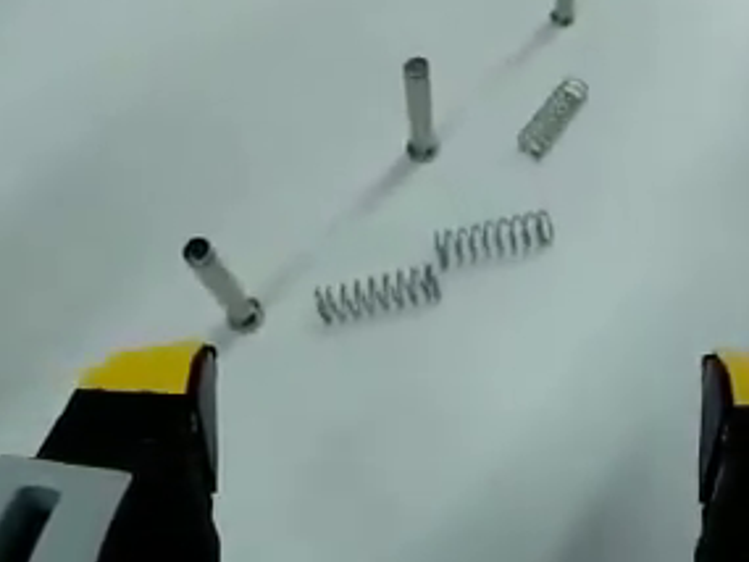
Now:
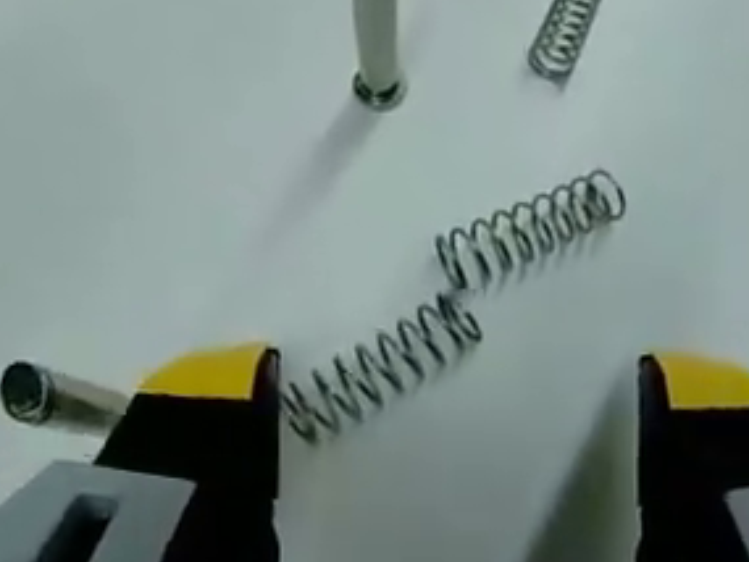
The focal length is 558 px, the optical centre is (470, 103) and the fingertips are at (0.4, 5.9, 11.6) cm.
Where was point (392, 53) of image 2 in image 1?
[428, 129]
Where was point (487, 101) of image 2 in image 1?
[486, 166]
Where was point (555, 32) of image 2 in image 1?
[539, 126]
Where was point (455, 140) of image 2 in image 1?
[461, 187]
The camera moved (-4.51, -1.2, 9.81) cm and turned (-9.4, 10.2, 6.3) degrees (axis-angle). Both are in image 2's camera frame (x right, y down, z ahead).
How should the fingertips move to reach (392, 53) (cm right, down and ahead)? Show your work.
In image 1: (428, 129)
Lens distortion: small
Corrected for the turn = (428, 129) rotated by (9.4, -10.2, -6.3) degrees = (323, 47)
Disparity in x = 323 − 392 = -69 px
Pixels from centre = 323 − 470 = -147 px
Depth = (focal length × move right − pixels from centre × move ahead) ÷ disparity = (558 × (-4.51) − (-147) × 9.81) ÷ (-69) = (-2516.58 − (-1442.07)) ÷ (-69) = -1074.51 ÷ (-69) = 15.6 cm
Right of the camera = (x − centre x) × depth ÷ focal length = (392 − 470) × 15.6 ÷ 558 = -2.2 cm
Down from the camera = (y − centre y) × depth ÷ focal length = (53 − 103) × 15.6 ÷ 558 = -1.4 cm
Offset = (right, down, depth) − fingertips = (-2.2, -1.4, 15.6) − (0.4, 5.9, 11.6) = (-2.6, -7.3, 4.0) cm
Between the fingers? no
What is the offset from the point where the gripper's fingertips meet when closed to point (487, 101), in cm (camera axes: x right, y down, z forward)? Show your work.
In image 1: (486, 166)
Lens distortion: small
Corrected for the turn = (486, 166) rotated by (9.4, -10.2, -6.3) degrees = (388, 78)
Disparity in x = 388 − 487 = -99 px
Pixels from centre = 388 − 470 = -82 px
Depth = (focal length × move right − pixels from centre × move ahead) ÷ disparity = (558 × (-4.51) − (-82) × 9.81) ÷ (-99) = (-2516.58 − (-804.42)) ÷ (-99) = -1712.16 ÷ (-99) = 17.3 cm
Right of the camera = (x − centre x) × depth ÷ focal length = (487 − 470) × 17.3 ÷ 558 = 0.5 cm
Down from the camera = (y − centre y) × depth ÷ focal length = (101 − 103) × 17.3 ÷ 558 = -0.1 cm
Offset = (right, down, depth) − fingertips = (0.5, -0.1, 17.3) − (0.4, 5.9, 11.6) = (0.1, -6.0, 5.7) cm
Between the fingers? no
